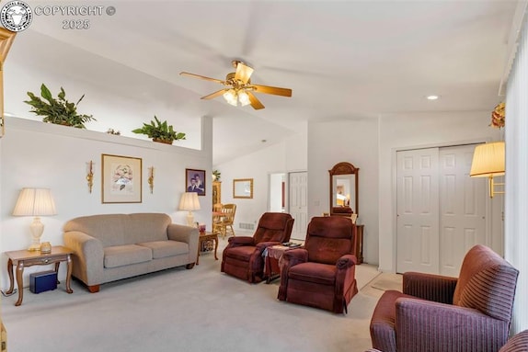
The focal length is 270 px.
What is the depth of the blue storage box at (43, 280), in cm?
328.9
